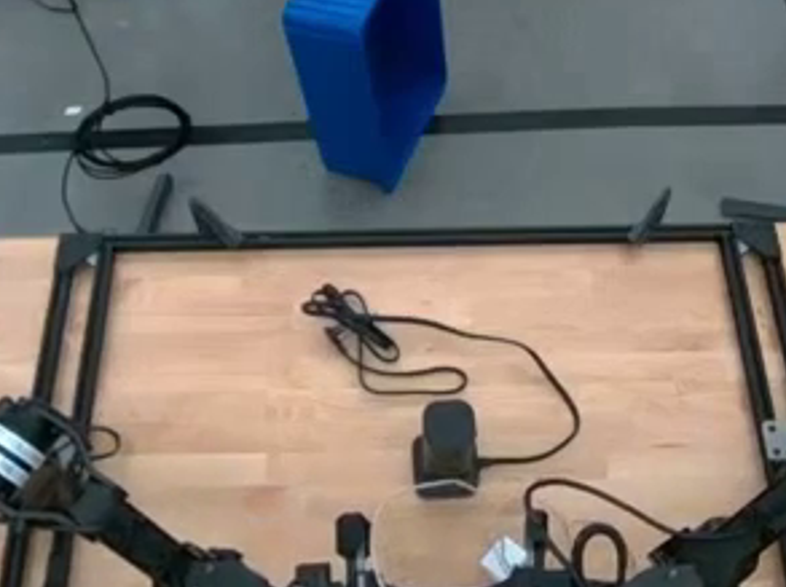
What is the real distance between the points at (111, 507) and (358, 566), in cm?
24.5
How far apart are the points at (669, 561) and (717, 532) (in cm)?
5.0
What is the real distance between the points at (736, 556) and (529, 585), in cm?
18.5
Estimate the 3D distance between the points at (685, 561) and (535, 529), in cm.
13.9
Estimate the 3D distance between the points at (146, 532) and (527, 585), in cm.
34.8
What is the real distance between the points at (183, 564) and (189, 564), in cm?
0.7
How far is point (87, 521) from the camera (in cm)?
69.2
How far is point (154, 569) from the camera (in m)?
0.765
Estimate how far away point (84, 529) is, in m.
0.690
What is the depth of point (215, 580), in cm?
75.2
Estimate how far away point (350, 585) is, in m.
0.821
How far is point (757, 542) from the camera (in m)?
0.739
